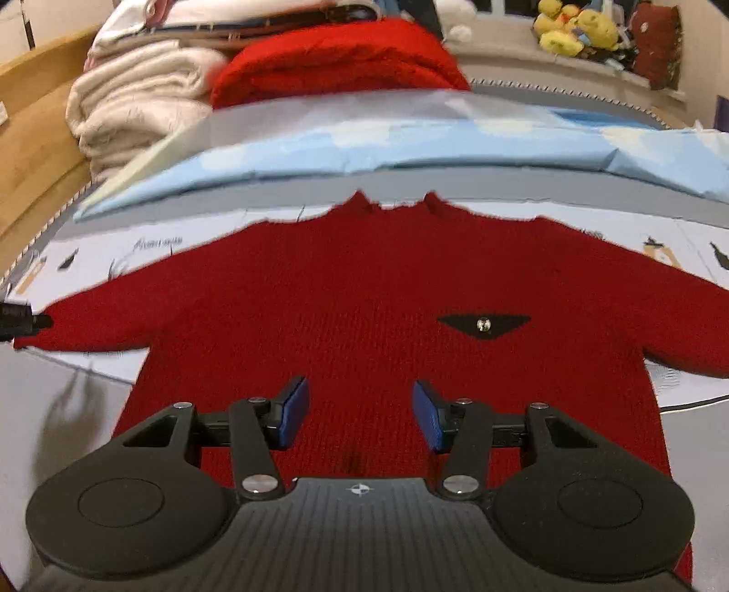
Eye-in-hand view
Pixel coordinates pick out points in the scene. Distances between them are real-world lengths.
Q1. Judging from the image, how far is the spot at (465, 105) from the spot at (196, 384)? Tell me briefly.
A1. Around 68.4 cm, point to point.

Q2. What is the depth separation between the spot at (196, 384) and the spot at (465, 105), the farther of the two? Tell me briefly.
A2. by 30.8 cm

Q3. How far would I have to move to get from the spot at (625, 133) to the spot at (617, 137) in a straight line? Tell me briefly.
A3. ~5.9 cm

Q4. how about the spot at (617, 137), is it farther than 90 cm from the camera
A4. Nope

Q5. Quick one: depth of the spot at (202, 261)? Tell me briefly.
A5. Maybe 42.1 cm.

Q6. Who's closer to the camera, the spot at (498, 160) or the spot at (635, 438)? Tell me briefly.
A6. The spot at (635, 438), by the look of it.

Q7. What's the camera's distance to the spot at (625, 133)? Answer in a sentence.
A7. The spot at (625, 133) sits about 52.1 cm away.

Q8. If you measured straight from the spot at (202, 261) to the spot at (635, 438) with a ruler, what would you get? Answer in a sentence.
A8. It comes to 51.7 cm.

